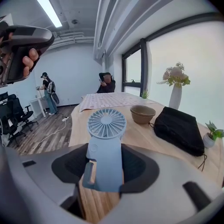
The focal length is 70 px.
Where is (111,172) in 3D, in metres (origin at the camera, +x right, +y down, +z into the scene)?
(0.000, 0.075, 0.066)

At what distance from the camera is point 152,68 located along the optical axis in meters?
0.955

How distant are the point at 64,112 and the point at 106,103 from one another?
237.3 cm

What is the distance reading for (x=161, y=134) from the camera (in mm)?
213

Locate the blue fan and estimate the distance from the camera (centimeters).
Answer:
(104, 132), 10.1 centimeters

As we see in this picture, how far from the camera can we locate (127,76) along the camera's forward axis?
187.1cm

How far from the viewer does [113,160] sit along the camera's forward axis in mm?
76

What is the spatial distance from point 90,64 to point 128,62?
5.443ft

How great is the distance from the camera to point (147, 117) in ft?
0.831

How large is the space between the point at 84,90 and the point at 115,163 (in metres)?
3.098

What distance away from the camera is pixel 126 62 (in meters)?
1.687

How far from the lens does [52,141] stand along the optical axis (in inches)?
37.33

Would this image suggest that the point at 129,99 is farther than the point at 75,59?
No

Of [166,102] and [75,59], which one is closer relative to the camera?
[166,102]

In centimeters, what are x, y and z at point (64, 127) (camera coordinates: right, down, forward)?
(-118.7, 38.6, 140.7)

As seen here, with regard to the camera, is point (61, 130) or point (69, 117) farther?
point (69, 117)

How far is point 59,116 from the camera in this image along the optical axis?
189.9 centimetres

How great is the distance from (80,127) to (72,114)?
0.181 meters
